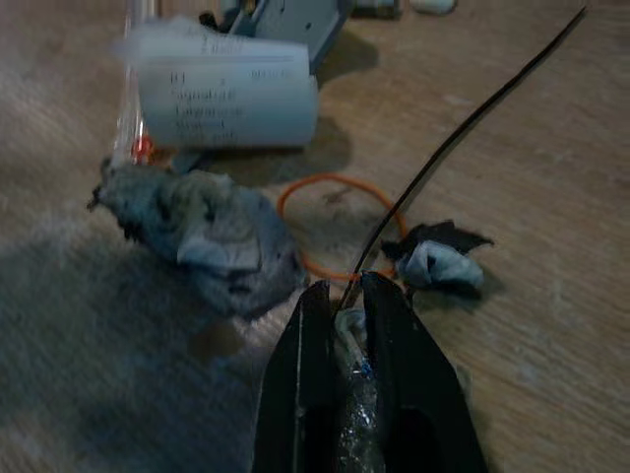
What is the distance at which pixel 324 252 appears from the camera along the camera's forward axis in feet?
0.411

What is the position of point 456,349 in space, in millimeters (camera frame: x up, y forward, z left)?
(-30, 101, -36)

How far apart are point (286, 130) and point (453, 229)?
0.200 feet

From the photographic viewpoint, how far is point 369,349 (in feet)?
0.297

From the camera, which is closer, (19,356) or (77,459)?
(77,459)

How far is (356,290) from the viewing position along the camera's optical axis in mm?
116

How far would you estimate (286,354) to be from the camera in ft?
0.263

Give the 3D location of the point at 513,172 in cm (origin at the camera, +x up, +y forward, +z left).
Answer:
(1.9, 12.9, -6.4)

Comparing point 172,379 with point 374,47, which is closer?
point 172,379

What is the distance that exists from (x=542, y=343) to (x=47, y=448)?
0.131m

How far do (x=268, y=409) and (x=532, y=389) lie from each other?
63 mm

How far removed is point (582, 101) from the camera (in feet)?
0.468

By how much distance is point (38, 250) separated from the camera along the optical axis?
0.492 feet

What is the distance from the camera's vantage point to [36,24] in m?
0.275

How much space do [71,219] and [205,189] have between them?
0.069 m

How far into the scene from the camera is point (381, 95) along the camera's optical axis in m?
0.165

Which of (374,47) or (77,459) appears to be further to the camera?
(374,47)

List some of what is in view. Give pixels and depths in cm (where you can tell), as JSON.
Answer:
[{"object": "thin black cable tie", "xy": [464, 129]}, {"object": "orange rubber band", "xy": [335, 228]}, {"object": "crumpled grey wad", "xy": [201, 232], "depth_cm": 12.1}]
